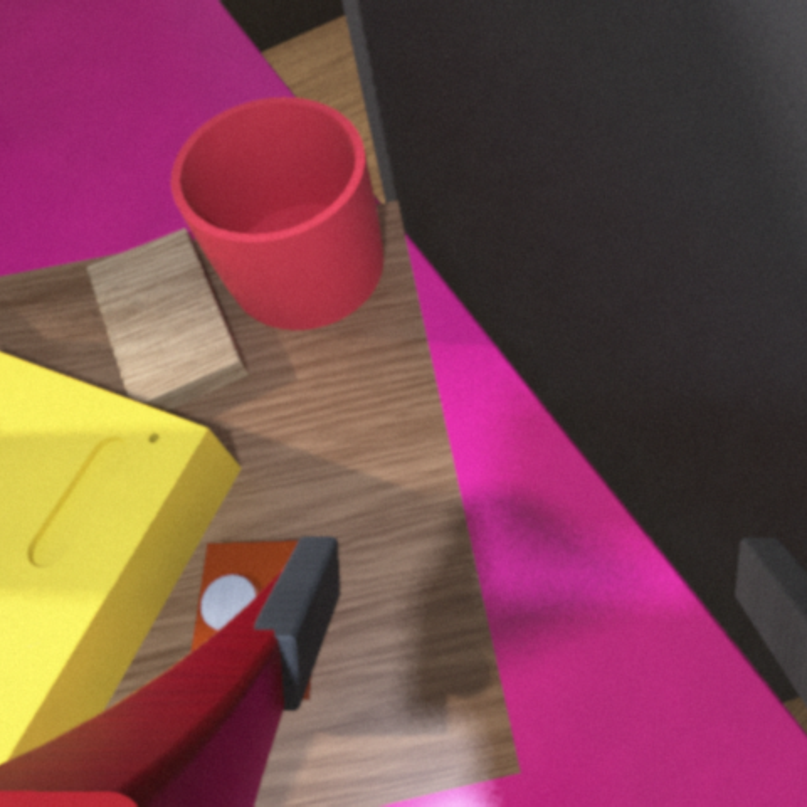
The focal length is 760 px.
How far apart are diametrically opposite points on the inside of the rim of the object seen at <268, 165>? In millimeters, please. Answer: 93 millimeters
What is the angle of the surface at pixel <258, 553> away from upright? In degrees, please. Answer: 90°
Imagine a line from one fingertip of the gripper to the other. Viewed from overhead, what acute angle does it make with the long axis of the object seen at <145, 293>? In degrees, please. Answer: 63°
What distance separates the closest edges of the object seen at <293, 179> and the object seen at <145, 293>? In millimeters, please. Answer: 9 millimeters
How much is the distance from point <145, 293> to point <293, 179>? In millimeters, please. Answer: 113 millimeters
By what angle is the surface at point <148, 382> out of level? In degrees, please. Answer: 0°
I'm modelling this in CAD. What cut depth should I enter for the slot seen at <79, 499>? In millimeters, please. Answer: 5 millimeters
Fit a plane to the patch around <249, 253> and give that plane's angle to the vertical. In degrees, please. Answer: 0°
